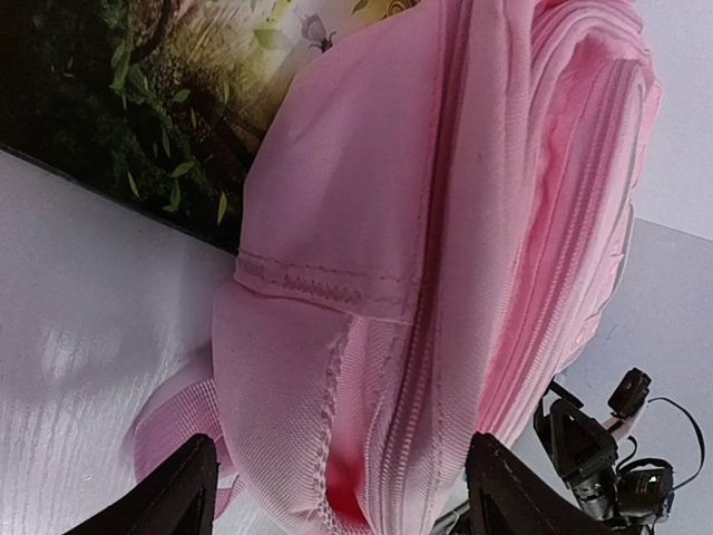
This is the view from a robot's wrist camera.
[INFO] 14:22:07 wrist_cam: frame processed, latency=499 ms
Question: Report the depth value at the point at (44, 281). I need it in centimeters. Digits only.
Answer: 7.9

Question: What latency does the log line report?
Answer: The log line reports a latency of 499 ms.

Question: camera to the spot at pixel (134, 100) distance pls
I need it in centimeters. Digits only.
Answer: 7.5

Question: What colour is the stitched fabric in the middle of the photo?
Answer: Pink

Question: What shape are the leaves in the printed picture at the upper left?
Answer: Narrow and pointed

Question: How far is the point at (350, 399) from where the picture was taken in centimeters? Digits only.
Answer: 8.1

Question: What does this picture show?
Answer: A gripper's two dark fingers are close to a folded pink fabric item on a pale surface, with a dark leafy printed picture at the upper left and black equipment with cables at the lower right.

